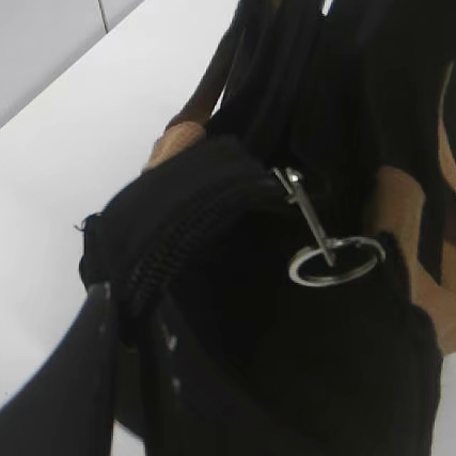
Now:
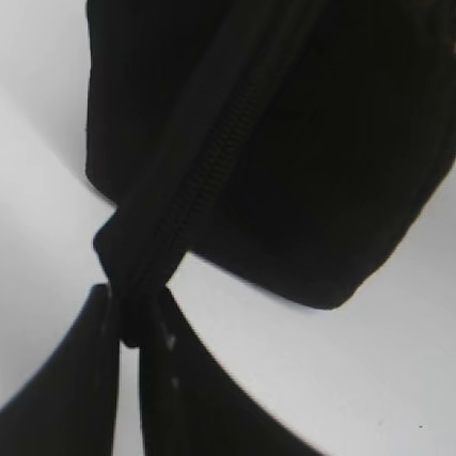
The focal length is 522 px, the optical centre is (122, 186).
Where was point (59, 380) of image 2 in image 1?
on the gripper
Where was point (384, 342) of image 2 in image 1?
out of view
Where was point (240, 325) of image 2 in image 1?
out of view
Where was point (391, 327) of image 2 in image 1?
out of view
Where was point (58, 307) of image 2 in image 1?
out of view
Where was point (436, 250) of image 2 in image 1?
out of view
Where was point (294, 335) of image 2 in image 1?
out of view
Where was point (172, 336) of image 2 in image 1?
on the gripper
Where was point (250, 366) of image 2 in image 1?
out of view
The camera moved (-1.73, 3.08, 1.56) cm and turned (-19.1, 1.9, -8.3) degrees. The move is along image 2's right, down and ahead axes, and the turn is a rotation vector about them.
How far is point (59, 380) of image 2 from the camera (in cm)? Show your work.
In image 1: it moves with the camera, so can't triangulate
Depth by eye ≈ 7.9 cm
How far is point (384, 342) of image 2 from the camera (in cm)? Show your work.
In image 1: out of view, so can't triangulate
Depth by eye ≈ 26.2 cm
